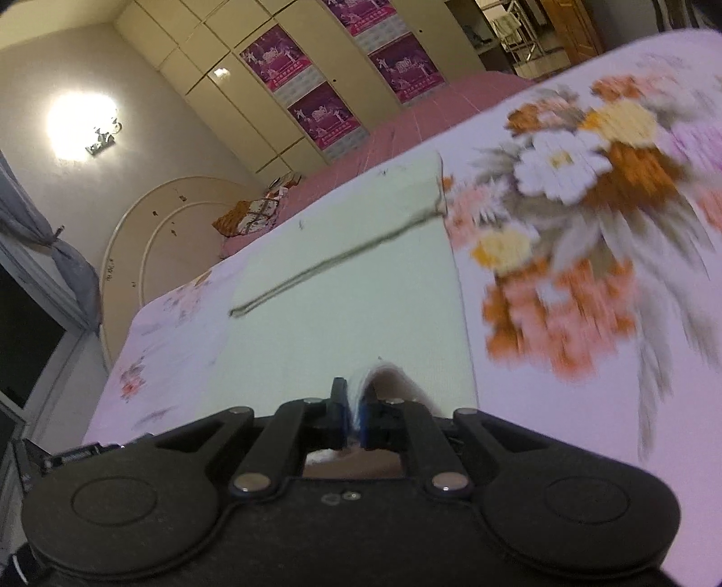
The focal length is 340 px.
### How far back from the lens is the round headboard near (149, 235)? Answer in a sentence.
The estimated depth of the round headboard near (149, 235) from the camera is 5 feet.

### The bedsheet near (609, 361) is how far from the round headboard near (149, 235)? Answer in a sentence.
In the real scene, the round headboard near (149, 235) and the bedsheet near (609, 361) are separated by 6 feet, point to point.

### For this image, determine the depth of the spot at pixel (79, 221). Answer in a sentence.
From the lens, the spot at pixel (79, 221) is about 4 feet away.

